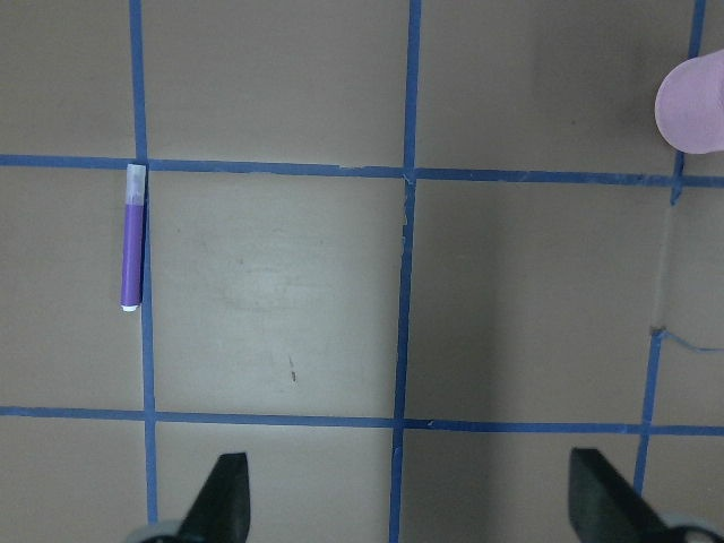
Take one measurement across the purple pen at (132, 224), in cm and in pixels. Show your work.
Actual size ≈ 13.2 cm
Edges: (130, 310), (135, 164)
Apparent size = √((135 − 130)² + (310 − 164)²) = 146 px
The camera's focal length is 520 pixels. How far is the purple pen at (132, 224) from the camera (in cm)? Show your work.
Distance = focal length × actual size / apparent size = 520 × 13.2 / 146 = 47.0 cm
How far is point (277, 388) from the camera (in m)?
0.507
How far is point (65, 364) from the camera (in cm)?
50.3
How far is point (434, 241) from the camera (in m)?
0.483
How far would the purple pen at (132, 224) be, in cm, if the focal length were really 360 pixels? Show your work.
Distance = focal length × actual size / apparent size = 360 × 13.2 / 146 = 32.5 cm
